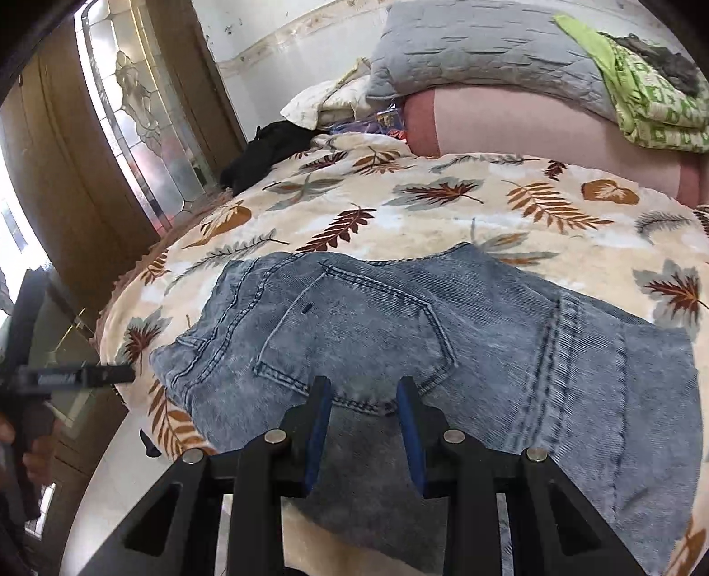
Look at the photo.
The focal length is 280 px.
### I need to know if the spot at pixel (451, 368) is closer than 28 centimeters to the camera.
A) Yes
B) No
A

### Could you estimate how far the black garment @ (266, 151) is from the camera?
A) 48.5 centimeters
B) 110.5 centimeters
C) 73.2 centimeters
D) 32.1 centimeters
C

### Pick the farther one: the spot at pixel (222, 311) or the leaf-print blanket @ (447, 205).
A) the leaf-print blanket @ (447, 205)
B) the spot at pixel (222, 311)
A

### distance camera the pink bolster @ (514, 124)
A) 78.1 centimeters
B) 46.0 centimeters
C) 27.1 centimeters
B

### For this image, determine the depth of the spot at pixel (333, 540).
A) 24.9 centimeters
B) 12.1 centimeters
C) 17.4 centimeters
B

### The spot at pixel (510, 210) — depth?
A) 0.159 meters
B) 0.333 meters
B

